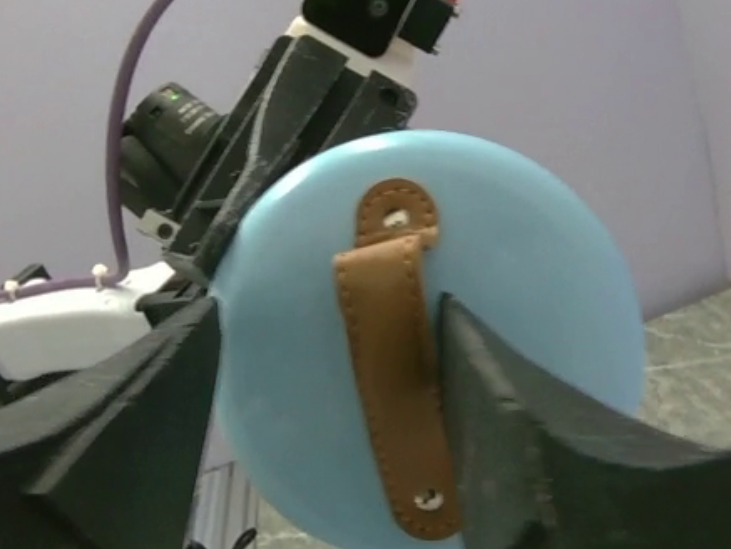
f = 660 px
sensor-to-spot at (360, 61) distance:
10.8 in.
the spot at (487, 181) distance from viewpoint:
6.0 in.
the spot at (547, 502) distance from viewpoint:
2.7 in.
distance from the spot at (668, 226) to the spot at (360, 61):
29.3 in.
